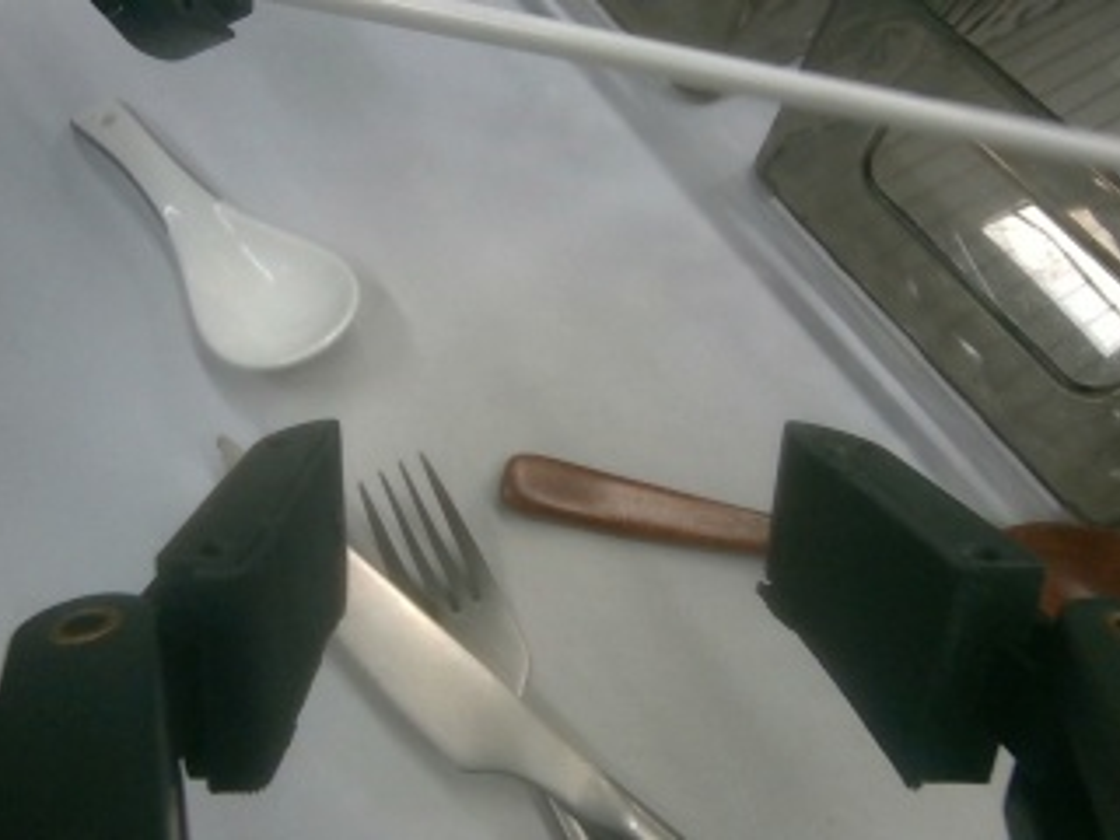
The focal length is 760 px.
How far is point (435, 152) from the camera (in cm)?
24.8
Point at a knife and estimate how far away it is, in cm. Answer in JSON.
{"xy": [446, 691], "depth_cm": 17.2}
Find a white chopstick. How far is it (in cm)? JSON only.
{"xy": [988, 131], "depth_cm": 16.9}
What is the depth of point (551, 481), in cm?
19.7
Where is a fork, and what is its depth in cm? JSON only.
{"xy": [446, 582], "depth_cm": 19.2}
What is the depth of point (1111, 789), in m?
0.053
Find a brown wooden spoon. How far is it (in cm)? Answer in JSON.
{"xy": [1104, 565], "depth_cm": 18.2}
